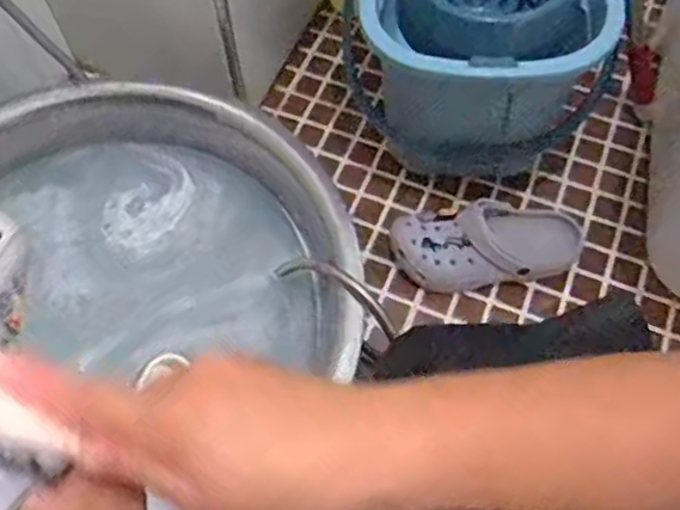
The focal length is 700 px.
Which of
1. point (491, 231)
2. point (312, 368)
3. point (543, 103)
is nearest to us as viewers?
point (312, 368)

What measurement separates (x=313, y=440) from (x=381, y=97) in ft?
2.69

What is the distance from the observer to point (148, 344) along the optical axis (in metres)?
0.82

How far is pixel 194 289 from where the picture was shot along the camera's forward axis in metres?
0.86

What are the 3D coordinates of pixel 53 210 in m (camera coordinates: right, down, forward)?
(-0.374, -0.058, 0.905)

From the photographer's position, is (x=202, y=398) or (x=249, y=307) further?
(x=249, y=307)

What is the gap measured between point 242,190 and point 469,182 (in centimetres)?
33.1

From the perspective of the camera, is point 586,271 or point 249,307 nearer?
point 249,307

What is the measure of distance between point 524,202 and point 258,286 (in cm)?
40.6

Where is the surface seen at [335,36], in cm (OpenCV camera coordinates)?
(-0.8, -34.6, 108.6)

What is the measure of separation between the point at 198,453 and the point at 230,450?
0.01 meters

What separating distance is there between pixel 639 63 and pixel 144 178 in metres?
0.76

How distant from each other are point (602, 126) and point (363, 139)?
362 millimetres

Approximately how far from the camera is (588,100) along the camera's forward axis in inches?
41.62

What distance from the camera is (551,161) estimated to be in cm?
101.6

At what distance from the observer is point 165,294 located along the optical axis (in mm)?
852

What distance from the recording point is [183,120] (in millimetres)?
908

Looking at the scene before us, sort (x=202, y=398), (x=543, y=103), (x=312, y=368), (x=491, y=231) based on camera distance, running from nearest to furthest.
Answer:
1. (x=202, y=398)
2. (x=312, y=368)
3. (x=491, y=231)
4. (x=543, y=103)

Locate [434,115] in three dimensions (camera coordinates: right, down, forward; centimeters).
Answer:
(14.0, -20.7, 102.5)

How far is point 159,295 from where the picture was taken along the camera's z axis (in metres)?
0.85

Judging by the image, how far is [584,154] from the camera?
1.03 meters

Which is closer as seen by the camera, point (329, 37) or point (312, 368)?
point (312, 368)

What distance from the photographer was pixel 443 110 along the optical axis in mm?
1019
